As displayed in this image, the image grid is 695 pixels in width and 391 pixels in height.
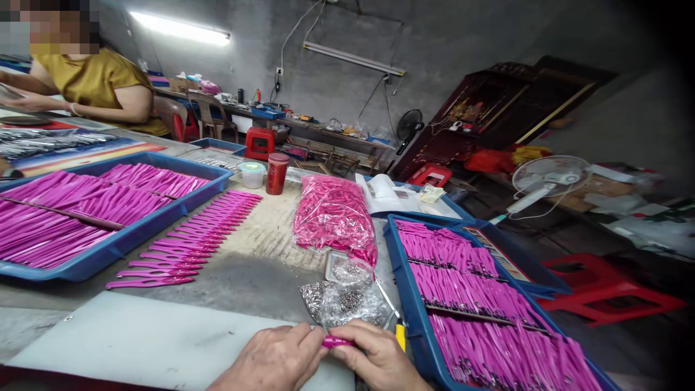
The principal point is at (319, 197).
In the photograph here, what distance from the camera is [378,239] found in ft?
1.725

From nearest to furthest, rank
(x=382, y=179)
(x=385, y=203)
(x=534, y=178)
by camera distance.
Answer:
(x=385, y=203) < (x=382, y=179) < (x=534, y=178)

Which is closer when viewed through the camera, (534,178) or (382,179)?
(382,179)

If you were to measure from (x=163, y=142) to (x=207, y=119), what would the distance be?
180.7 centimetres

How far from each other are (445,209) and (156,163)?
1.159 m

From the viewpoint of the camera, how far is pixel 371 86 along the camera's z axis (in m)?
2.064

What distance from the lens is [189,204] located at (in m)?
0.431

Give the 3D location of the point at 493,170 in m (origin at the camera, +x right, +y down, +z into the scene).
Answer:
(1.972, -0.405, 1.920)

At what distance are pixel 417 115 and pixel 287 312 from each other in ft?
7.727

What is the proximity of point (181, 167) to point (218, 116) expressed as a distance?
2023 mm

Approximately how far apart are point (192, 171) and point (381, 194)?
701 millimetres

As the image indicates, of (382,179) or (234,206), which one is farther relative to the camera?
(382,179)

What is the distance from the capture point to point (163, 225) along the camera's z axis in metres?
0.385

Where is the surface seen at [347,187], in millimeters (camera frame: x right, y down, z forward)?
(91, -45, 571)

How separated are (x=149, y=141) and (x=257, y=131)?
143.3 cm

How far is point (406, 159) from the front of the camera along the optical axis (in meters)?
2.569

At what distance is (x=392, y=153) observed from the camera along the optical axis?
9.337 feet

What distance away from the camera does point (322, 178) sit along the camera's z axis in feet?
2.012

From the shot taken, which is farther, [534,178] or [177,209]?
[534,178]

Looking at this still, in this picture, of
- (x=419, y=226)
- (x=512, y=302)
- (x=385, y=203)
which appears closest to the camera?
(x=512, y=302)

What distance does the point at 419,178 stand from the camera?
2345 millimetres

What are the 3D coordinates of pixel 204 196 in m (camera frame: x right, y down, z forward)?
(-0.331, -0.002, 0.484)

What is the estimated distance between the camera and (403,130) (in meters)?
2.154
